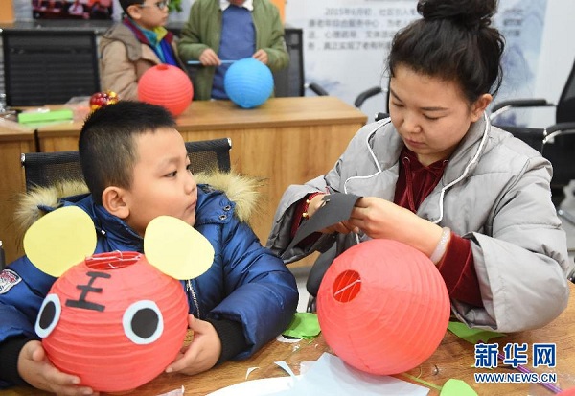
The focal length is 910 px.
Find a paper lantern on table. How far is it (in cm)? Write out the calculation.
Pixel: (114, 321)
Opposite edges: (39, 335), (187, 308)
Size in pixels = sqrt((187 - 39)^2 + (335 - 308)^2) = 150 px
Real size ≈ 21.2 cm
Distance from the camera = focal length * real size / size in pixels = 910 * 21.2 / 150 = 128.6 cm
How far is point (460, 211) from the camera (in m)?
1.656
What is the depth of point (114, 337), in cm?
127.2
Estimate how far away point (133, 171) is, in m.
1.589
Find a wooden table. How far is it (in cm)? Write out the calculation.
Pixel: (259, 139)
Opposite edges: (37, 133), (348, 142)
Size in pixels = sqrt((348 - 37)^2 + (142 - 133)^2) = 311 px
Real size ≈ 102.9 cm
Distance from the camera = focal length * real size / size in pixels = 910 * 102.9 / 311 = 301.1 cm
